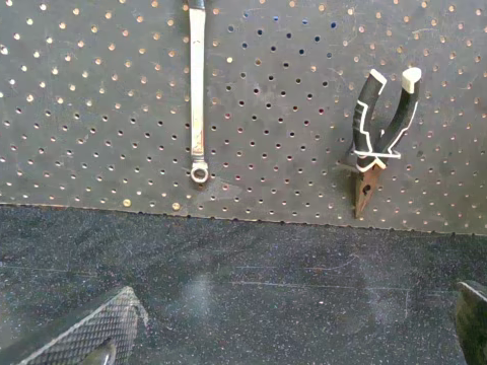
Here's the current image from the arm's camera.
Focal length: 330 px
Question: How far off is the slim metal wrench from whoever took this picture? Round it.
Answer: The z-distance from the camera to the slim metal wrench is 30 centimetres.

Question: In the image from the wrist camera, what shift lines the gripper up on the slim metal wrench? Round it.
Answer: Aligning the claw with the slim metal wrench in the gripper's frame takes 10 centimetres left and 2 centimetres up.

Question: In this image, is the pliers seen at (369, 148) less than 40 centimetres from the tips of the fingers? Return a boolean.
Answer: True

